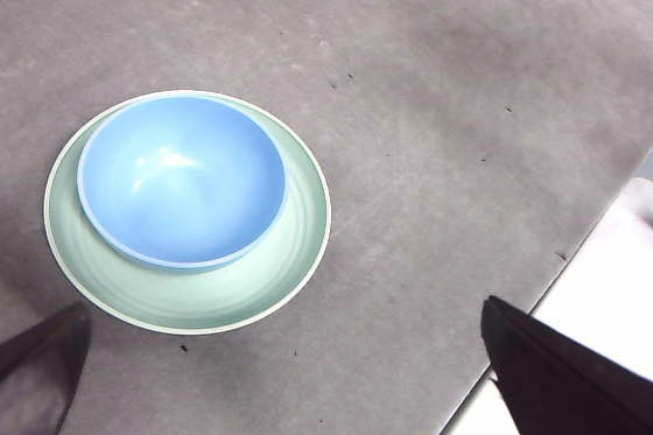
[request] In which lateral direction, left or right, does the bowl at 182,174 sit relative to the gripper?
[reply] left
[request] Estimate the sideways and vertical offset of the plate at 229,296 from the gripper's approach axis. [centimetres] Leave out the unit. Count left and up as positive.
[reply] +4.1, -12.4
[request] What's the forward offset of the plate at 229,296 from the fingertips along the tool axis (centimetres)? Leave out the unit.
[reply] 20.5
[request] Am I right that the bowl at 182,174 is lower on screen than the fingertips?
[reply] no
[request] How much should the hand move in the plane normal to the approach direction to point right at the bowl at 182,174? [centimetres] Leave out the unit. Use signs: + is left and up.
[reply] +8.5, -6.6
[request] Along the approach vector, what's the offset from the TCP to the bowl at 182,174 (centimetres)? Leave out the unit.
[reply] 29.1
